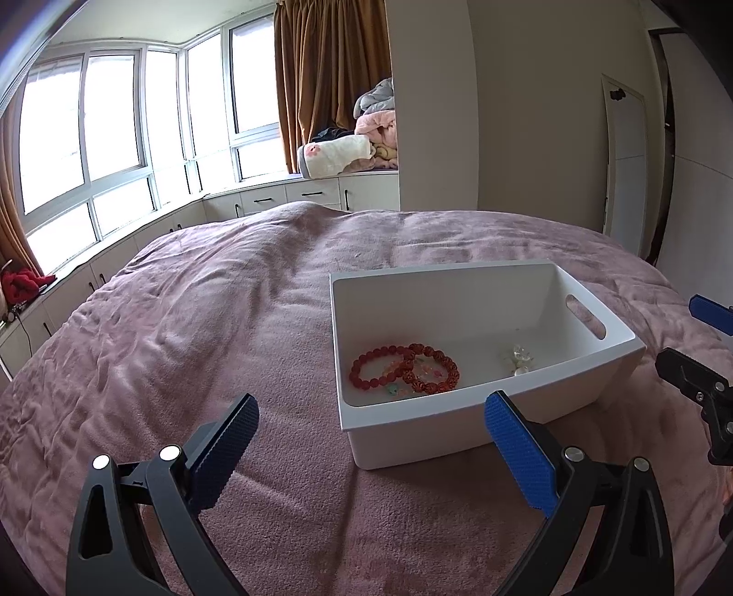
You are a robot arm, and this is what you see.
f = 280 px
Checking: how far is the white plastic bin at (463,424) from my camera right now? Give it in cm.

18.2 cm

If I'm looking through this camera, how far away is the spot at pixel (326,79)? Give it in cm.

150.2 cm

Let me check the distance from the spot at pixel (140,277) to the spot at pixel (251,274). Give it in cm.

49.4 cm

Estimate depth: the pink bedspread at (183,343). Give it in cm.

32.3 cm

